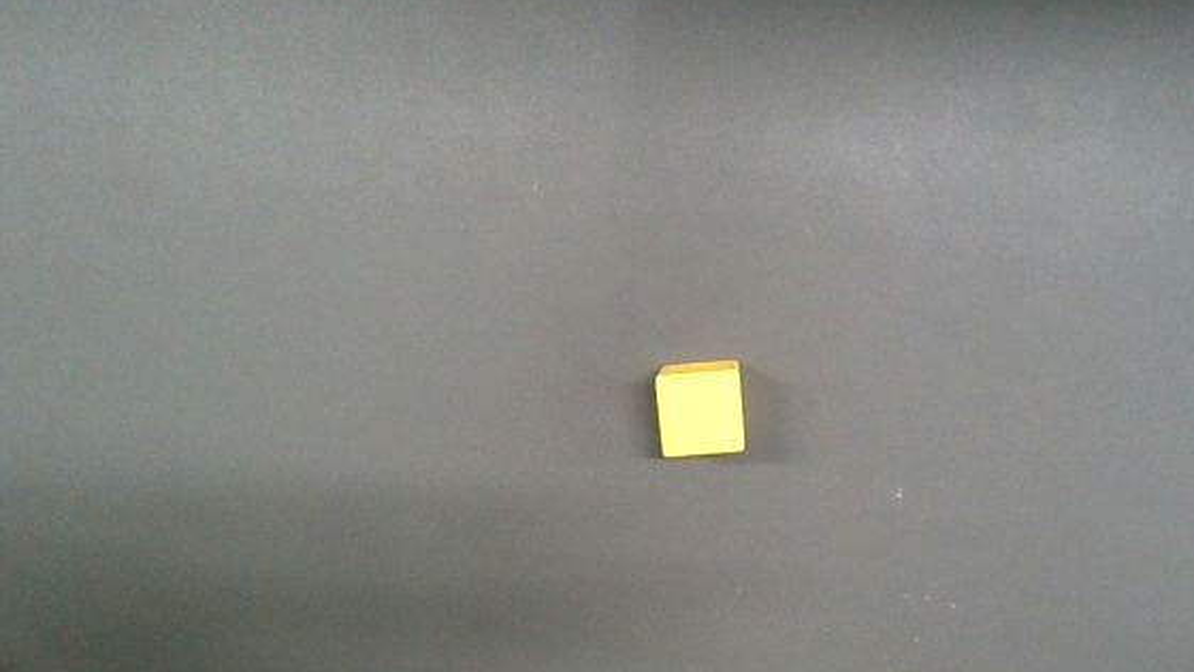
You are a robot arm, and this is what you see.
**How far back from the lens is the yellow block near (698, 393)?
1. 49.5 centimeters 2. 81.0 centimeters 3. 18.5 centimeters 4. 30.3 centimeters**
1

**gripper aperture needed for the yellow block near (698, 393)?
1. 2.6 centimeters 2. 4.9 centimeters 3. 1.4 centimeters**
2

